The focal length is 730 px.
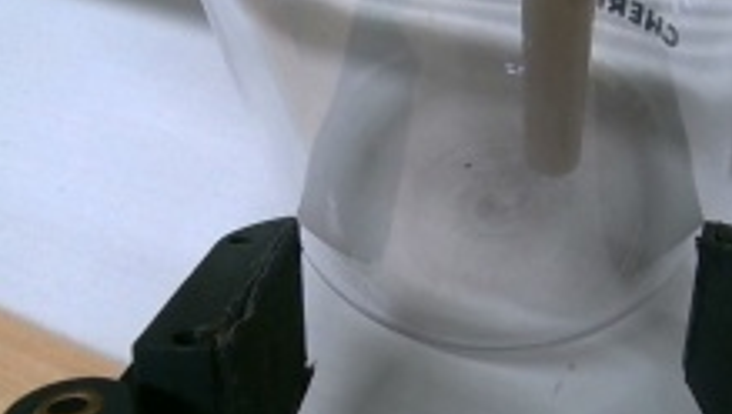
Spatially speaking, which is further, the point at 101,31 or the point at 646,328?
the point at 101,31

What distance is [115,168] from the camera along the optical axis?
0.516ft

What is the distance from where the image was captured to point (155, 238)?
145 mm

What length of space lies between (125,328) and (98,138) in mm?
49

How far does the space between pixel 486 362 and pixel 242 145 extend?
8.3cm

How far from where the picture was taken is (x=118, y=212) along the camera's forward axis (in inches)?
5.90

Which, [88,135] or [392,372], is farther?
[88,135]

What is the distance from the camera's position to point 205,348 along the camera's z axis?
7.0 centimetres

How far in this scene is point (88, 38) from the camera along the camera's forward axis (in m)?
0.184

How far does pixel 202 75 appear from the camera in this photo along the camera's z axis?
0.559 ft

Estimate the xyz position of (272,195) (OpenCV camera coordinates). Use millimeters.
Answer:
(-17, -2, 142)

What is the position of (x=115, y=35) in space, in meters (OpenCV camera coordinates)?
(-0.059, -0.041, 0.183)

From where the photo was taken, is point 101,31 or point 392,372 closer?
point 392,372

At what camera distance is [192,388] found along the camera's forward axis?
7.1cm

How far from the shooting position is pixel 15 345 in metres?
0.154

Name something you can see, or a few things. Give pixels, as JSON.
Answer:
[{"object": "stick", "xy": [556, 35]}]

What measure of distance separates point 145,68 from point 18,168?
0.035 meters

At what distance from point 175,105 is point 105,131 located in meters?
0.016
